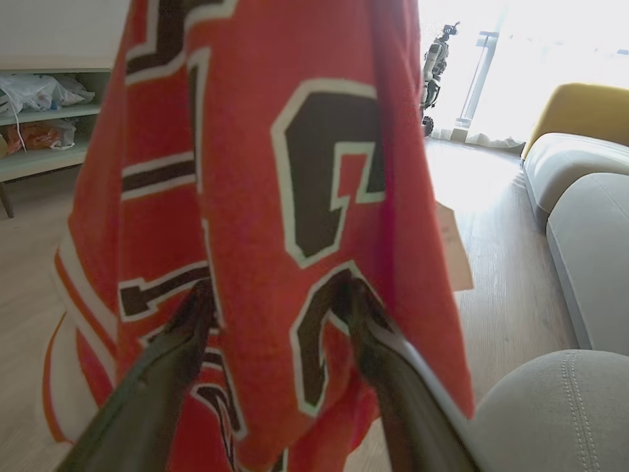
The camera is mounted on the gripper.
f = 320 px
Q1. The point at x=29, y=124 from the point at x=14, y=337, distance? Give it in meters.
A1. The 3D distance between the point at x=29, y=124 and the point at x=14, y=337 comes to 1.01m.

Q2. What's the z-distance of the point at x=538, y=97 from the camera? Give it in meters.
A2. The estimated depth of the point at x=538, y=97 from the camera is 3.26m.

Q3. Please tell me the depth of the point at x=582, y=178 as seen from the camera. Give it in meters.
A3. The point at x=582, y=178 is at a depth of 1.47m.

Q4. Please compare the point at x=14, y=337 and the point at x=9, y=66 and say which is nearer to the camera.
A4. Comparing the point at x=14, y=337 and the point at x=9, y=66, the smaller distance from the camera belongs to the point at x=14, y=337.

Q5. I need the depth offset of the point at x=540, y=49 relative to the point at x=29, y=124, please. Give it in meters.
A5. How much farther the point at x=540, y=49 is than the point at x=29, y=124 from the camera: 1.94m.

Q6. Compute the norm of the vector from the point at x=540, y=49 to the point at x=538, y=97. Give it in meters.
A6. Measured point to point, the point at x=540, y=49 and the point at x=538, y=97 are 0.42m apart.

Q7. Say whether the point at x=445, y=181 is located less than 1m from the camera that shot this. Yes or no?
A7. no

Q8. The point at x=582, y=178 is how far from the point at x=9, y=66? Give it in meters.
A8. The distance separating the point at x=9, y=66 and the point at x=582, y=178 is roughly 2.25m.

